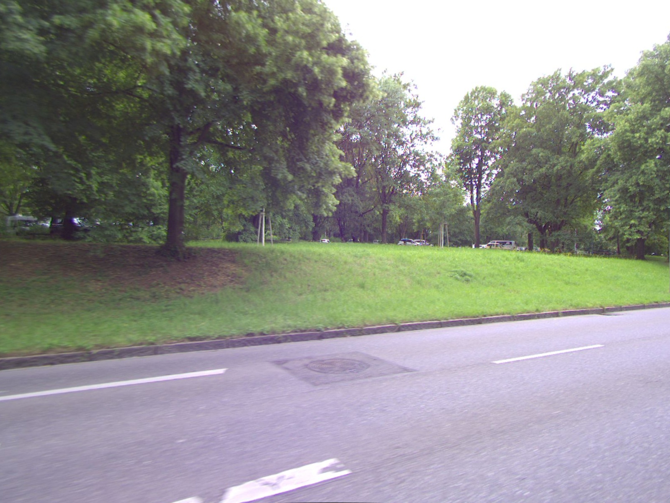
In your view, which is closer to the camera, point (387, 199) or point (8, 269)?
point (8, 269)

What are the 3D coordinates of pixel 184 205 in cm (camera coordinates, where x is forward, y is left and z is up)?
(1276, 464, 138)

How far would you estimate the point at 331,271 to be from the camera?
1398 centimetres

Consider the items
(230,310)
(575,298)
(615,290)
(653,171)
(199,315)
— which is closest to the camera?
(199,315)

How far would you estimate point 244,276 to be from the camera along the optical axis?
40.5 ft

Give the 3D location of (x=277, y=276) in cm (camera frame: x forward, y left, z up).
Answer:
(1270, 177, -74)

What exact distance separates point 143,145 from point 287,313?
5.83 metres

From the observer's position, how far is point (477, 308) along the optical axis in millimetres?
10986

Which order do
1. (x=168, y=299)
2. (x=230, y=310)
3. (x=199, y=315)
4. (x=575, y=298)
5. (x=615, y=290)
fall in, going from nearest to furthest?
1. (x=199, y=315)
2. (x=230, y=310)
3. (x=168, y=299)
4. (x=575, y=298)
5. (x=615, y=290)

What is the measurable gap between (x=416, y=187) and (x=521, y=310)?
3575cm

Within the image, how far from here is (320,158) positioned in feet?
36.0

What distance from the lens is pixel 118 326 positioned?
7341 mm

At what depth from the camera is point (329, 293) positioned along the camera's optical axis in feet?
38.1

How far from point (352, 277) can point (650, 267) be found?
22200 mm

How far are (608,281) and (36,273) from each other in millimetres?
21768

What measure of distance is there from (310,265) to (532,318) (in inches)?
275

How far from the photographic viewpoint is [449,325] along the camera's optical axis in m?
9.70

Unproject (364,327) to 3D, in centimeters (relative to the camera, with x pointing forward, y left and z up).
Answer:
(896, -65, -158)

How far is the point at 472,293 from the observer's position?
13.5 m

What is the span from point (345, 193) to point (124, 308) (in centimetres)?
3155

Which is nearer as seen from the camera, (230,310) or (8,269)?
(230,310)

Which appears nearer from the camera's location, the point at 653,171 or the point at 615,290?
the point at 615,290

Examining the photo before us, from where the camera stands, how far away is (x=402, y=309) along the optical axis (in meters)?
10.2
